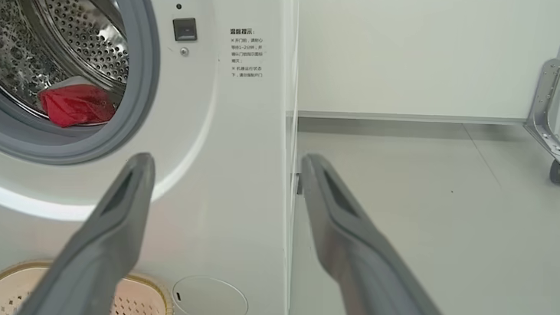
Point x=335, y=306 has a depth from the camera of 58.8 cm.
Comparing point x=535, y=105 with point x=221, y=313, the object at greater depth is point x=535, y=105.
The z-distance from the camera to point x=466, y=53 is 86.0 cm.
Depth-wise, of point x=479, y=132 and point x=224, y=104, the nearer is point x=224, y=104.
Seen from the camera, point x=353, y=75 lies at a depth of 90.6 cm.
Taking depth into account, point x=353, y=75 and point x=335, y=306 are 52.6 cm apart.
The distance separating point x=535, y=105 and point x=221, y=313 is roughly 82.5 cm.
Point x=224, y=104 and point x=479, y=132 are 88.3 cm apart.
